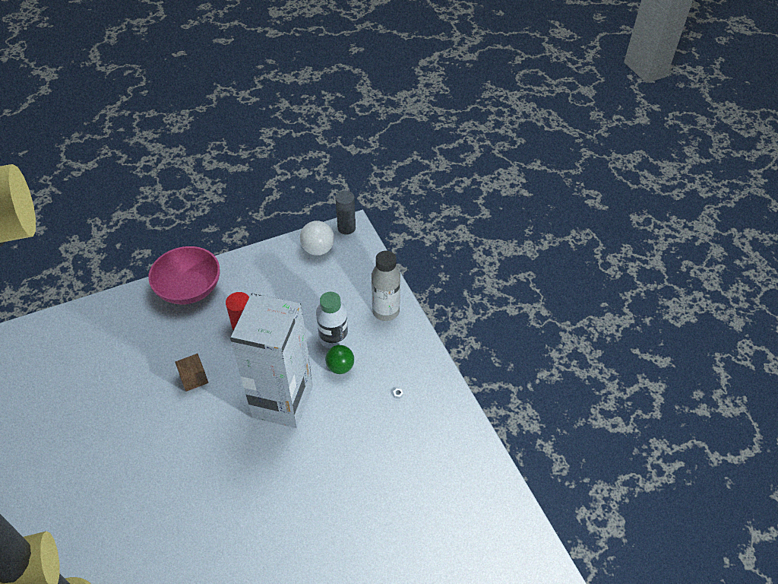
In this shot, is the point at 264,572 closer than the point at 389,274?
Yes

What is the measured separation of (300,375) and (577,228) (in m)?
1.645

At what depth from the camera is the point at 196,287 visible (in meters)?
1.212

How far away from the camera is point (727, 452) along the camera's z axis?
195.9cm

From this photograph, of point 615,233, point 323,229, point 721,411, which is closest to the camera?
point 323,229

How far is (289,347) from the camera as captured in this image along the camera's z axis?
3.080 ft

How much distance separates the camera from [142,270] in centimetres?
234.1

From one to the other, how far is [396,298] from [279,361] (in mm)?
269

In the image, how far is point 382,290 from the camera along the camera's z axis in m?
1.118

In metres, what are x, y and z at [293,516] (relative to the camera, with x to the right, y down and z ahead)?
(-0.123, 0.291, 0.979)

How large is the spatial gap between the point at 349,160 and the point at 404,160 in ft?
0.641

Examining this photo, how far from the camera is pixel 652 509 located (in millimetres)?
1862

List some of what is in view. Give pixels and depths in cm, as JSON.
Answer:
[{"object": "cylinder", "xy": [346, 212], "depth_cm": 125.0}, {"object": "bottle", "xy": [332, 320], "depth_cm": 109.2}]

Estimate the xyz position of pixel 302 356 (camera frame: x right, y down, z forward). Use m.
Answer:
(-0.116, 0.085, 1.006)

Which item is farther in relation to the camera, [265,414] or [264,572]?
[265,414]

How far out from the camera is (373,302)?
115.8 centimetres

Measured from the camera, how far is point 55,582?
0.770 m

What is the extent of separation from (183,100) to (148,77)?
0.220 metres
